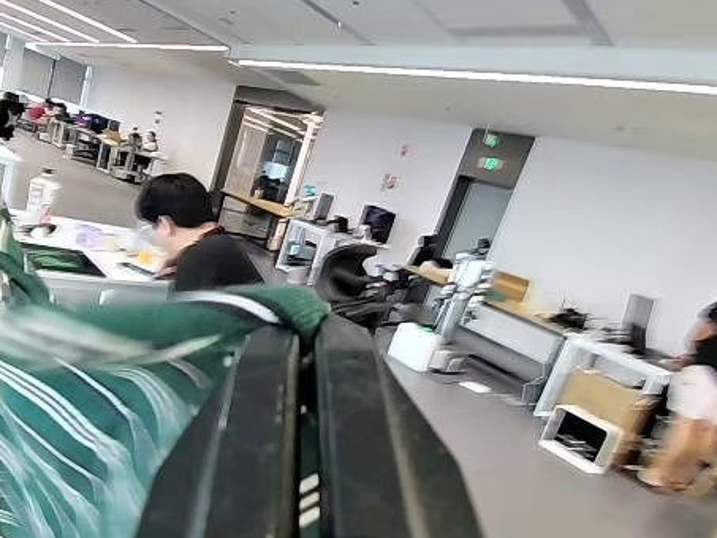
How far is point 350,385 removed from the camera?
0.07 m

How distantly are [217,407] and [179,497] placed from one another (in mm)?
13

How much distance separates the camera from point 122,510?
11.3 centimetres

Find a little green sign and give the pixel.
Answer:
(486, 141)

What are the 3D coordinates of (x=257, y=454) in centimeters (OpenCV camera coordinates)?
(-1.3, 2.3, 5.9)

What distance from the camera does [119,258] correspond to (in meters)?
1.39

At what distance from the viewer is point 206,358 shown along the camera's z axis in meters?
0.10

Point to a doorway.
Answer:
(464, 211)

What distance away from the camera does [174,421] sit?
0.353 feet

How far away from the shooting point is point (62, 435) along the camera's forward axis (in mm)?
120

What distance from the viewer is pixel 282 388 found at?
2.71 inches

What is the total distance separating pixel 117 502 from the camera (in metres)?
0.11

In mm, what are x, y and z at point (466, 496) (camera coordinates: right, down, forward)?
(13, 28, 59)
